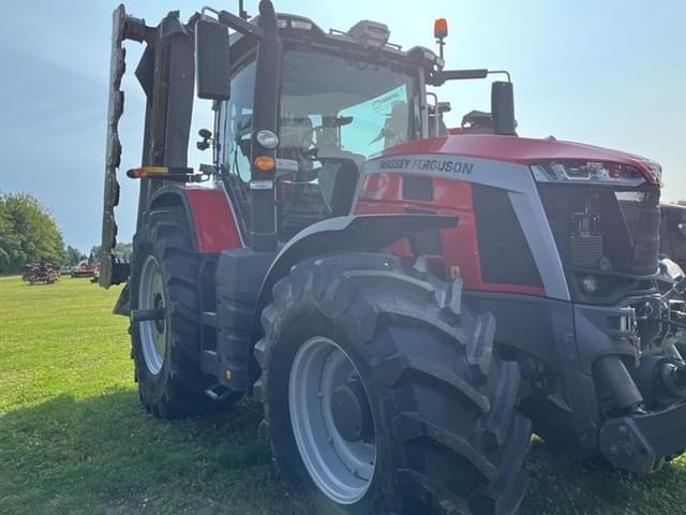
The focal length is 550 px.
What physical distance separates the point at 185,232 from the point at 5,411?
2446 mm

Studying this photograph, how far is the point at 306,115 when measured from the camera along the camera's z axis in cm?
359

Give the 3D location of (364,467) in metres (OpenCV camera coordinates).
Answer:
(0.10, 0.94, 2.50)

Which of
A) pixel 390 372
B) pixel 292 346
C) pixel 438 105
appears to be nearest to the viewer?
pixel 390 372

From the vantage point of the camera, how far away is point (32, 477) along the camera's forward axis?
10.9 ft

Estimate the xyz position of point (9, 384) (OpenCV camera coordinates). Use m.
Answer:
(-3.49, 1.33, 5.80)

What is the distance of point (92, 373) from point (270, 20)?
4.71 metres

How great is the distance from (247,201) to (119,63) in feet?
6.51

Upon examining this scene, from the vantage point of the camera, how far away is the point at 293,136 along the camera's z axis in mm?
3562

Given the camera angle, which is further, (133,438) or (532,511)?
(133,438)

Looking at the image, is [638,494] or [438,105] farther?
[438,105]

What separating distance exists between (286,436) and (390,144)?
2137 millimetres

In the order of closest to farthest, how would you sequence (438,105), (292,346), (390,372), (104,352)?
(390,372) → (292,346) → (438,105) → (104,352)

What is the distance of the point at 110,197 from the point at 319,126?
2.29 meters

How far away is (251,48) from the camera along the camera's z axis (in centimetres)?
367

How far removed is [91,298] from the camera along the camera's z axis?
773 inches

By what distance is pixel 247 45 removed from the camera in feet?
12.1

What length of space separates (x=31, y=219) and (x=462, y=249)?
75.9 meters

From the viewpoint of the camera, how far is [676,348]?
242 cm

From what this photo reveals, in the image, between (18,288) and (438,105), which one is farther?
(18,288)

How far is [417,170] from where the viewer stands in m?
2.52

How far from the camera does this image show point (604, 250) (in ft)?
7.04

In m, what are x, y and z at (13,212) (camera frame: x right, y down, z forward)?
(-39.37, -5.31, 66.25)
